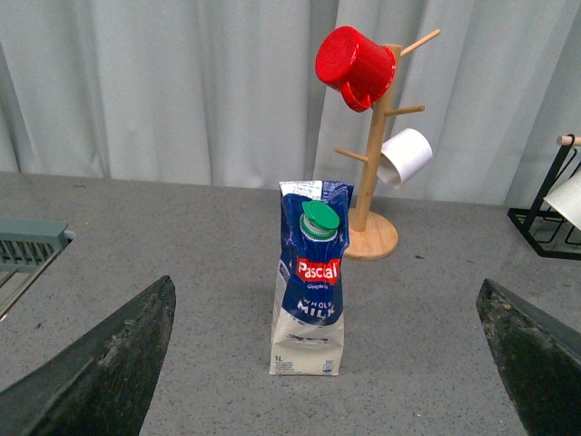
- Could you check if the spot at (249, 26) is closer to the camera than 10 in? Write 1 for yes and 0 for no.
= 0
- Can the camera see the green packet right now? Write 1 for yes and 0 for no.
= 0
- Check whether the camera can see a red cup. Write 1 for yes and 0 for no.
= 1
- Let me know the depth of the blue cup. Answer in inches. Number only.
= not in the image
